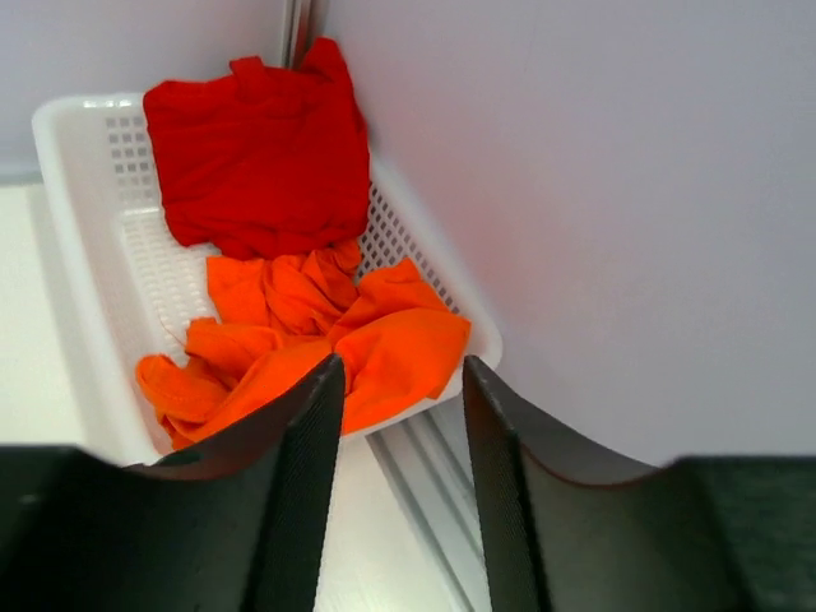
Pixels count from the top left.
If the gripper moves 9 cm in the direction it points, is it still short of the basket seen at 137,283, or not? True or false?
True
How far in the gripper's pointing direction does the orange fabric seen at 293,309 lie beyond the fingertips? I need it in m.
About 0.191 m
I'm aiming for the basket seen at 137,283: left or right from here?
Left
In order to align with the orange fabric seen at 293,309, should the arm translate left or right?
Left
